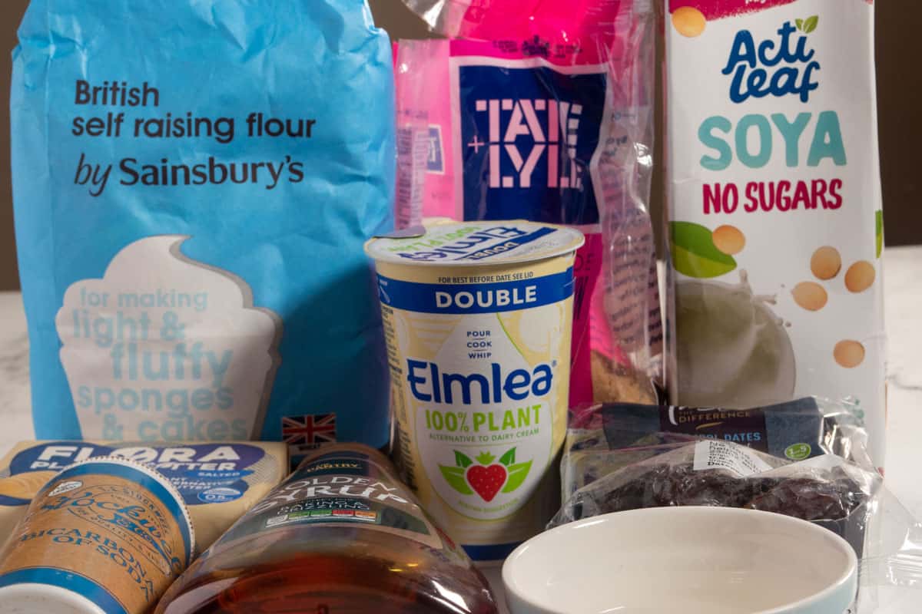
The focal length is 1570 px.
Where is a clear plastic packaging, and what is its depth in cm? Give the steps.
Location: (685, 424)
Edge pixels: (566, 443), (859, 424)
Size in the image = sqrt((859 - 566)**2 + (443 - 424)**2) = 294 px
Real size ~ 10.5 cm
Distance = focal length * real size / size in the image = 1570 * 10.5 / 294 = 56.1 cm
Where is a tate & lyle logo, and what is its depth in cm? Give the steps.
Location: (536, 144)
Edge pixels: (475, 110), (575, 153)
Size in the image = sqrt((575 - 475)**2 + (153 - 110)**2) = 109 px
Real size ~ 4.2 cm
Distance = focal length * real size / size in the image = 1570 * 4.2 / 109 = 60.5 cm
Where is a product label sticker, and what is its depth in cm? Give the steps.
Location: (339, 501)
Edge pixels: (234, 525), (419, 506)
Size in the image = sqrt((419 - 234)**2 + (525 - 506)**2) = 186 px
Real size ~ 6.0 cm
Distance = focal length * real size / size in the image = 1570 * 6.0 / 186 = 50.6 cm
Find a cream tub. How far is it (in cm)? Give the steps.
Location: (479, 373)
Edge pixels: (474, 224), (488, 561)
Size in the image = sqrt((488 - 474)**2 + (561 - 224)**2) = 337 px
Real size ~ 11.7 cm
Distance = focal length * real size / size in the image = 1570 * 11.7 / 337 = 54.5 cm
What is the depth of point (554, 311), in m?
0.543
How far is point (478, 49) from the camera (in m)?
0.599
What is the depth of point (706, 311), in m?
0.606
